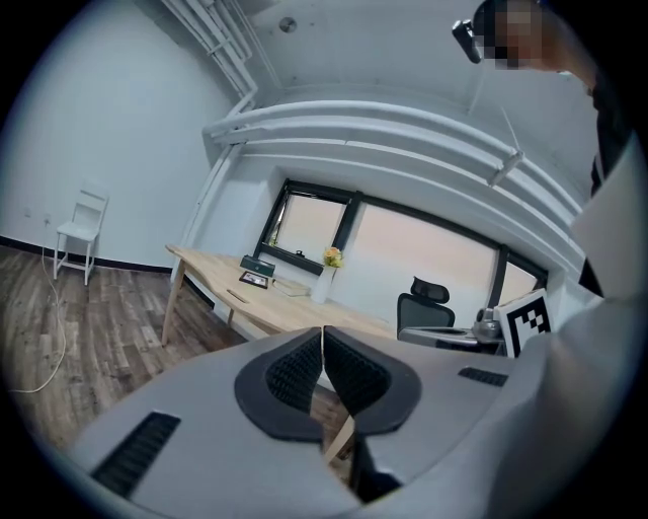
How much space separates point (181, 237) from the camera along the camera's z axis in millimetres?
1576

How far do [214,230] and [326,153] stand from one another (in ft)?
5.116

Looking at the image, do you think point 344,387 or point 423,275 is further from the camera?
point 423,275

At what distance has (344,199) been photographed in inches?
60.15

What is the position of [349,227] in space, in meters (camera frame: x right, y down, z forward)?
(0.272, -0.278, 1.457)

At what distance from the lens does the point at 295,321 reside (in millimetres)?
525

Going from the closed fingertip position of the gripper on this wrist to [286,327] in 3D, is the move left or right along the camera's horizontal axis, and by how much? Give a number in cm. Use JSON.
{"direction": "left", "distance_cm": 12.3}

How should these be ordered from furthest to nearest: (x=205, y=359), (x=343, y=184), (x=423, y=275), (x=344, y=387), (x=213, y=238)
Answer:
(x=213, y=238) → (x=343, y=184) → (x=423, y=275) → (x=344, y=387) → (x=205, y=359)

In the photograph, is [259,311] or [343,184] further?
[343,184]

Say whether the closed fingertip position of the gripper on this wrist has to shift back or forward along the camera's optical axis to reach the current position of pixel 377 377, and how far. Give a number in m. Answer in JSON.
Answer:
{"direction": "back", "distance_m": 0.050}

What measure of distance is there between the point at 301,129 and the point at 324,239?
1128mm

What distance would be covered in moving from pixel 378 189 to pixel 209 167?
2191 millimetres

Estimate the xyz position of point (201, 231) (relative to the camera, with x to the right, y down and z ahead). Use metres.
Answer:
(-1.521, -0.309, 1.633)

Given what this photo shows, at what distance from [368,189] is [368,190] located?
1.1 cm

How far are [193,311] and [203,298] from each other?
328 millimetres

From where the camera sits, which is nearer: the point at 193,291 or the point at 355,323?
the point at 355,323

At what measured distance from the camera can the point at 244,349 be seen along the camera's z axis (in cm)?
7.3

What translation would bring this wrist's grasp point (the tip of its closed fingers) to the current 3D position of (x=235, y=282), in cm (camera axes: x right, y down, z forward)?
(-42.1, 7.2, 55.6)

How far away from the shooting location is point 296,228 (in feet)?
5.999

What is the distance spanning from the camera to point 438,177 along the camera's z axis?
1.001m

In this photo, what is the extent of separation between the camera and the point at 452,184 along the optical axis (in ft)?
3.218

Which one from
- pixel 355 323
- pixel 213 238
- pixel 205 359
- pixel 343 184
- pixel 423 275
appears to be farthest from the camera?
pixel 213 238

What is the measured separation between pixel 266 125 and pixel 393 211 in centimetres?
155.7

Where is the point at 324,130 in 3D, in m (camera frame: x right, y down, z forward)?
(0.021, -1.031, 1.042)

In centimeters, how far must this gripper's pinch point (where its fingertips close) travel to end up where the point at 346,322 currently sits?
66.2

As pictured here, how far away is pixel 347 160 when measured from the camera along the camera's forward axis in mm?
1295

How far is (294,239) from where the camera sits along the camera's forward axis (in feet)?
6.018
